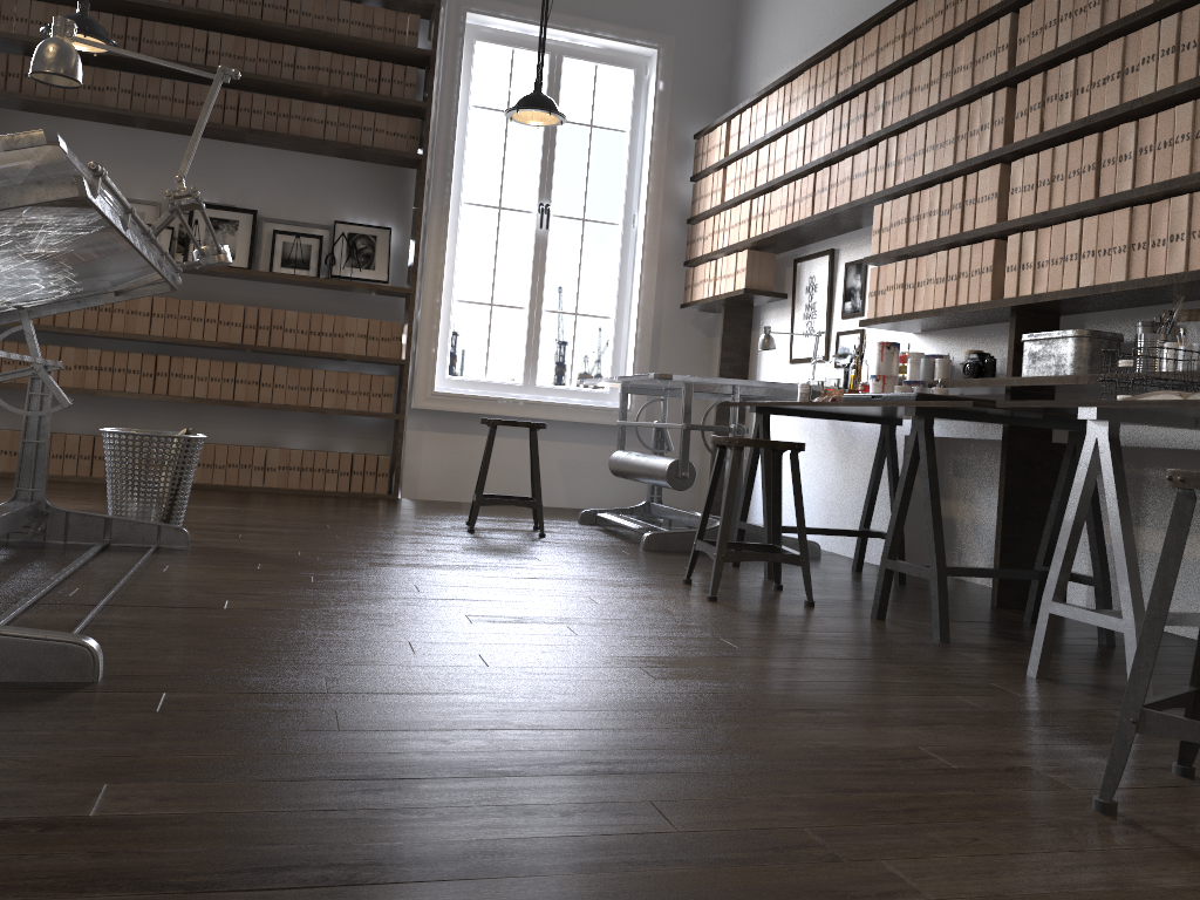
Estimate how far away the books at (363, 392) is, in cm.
622.8
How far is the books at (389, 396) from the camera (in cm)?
626.4
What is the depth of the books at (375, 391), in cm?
624.8
